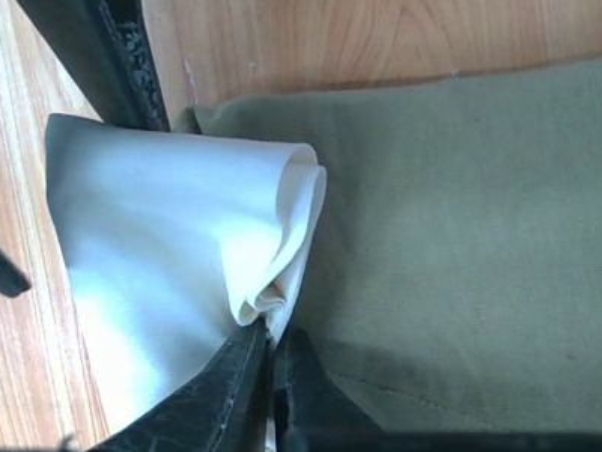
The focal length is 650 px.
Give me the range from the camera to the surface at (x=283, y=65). 14.8 cm
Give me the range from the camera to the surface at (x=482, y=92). 13.1 cm
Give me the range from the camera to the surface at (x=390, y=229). 14.2 cm
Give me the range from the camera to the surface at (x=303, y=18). 14.5 cm
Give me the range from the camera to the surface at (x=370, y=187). 14.3 cm
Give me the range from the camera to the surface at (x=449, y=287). 13.8 cm
